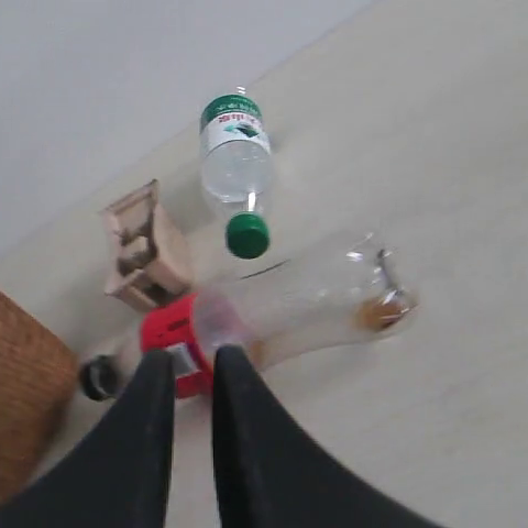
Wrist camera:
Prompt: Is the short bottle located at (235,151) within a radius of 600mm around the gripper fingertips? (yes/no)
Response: yes

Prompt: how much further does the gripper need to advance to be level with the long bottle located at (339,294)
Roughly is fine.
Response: approximately 22cm

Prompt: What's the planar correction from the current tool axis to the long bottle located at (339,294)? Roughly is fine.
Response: 10cm to the right; 8cm down

